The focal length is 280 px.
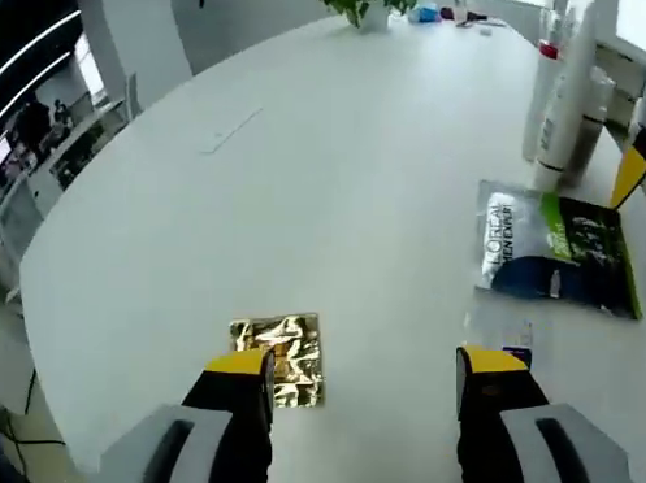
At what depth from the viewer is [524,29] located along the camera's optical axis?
4.209 feet

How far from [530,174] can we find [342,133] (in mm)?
217

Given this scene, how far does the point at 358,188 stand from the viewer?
24.2 cm

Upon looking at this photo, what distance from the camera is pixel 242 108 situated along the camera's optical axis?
438 mm

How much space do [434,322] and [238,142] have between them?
330 mm

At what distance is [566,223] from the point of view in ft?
0.527

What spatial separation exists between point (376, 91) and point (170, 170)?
13.17 inches

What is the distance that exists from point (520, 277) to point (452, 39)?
796 mm

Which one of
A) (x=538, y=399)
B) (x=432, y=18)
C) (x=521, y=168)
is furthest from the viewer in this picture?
(x=432, y=18)

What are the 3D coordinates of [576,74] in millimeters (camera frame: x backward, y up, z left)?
(-95, 109, -161)

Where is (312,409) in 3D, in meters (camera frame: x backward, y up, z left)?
(-0.140, -0.098, 0.009)

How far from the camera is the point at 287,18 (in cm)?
205.9

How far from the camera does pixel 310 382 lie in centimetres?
15.0

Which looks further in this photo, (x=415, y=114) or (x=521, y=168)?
(x=415, y=114)

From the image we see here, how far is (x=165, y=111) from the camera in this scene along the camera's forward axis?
60.4 centimetres

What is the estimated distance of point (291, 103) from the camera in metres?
0.402

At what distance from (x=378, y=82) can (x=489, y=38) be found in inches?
24.76

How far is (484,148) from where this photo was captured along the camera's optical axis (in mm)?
244

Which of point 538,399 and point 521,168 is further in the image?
point 521,168

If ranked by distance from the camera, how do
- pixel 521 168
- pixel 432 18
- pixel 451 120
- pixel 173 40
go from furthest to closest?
pixel 173 40, pixel 432 18, pixel 451 120, pixel 521 168

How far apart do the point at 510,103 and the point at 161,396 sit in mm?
532

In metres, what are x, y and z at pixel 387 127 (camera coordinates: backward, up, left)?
(-0.298, 0.134, -0.074)

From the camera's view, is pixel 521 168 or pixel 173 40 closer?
pixel 521 168
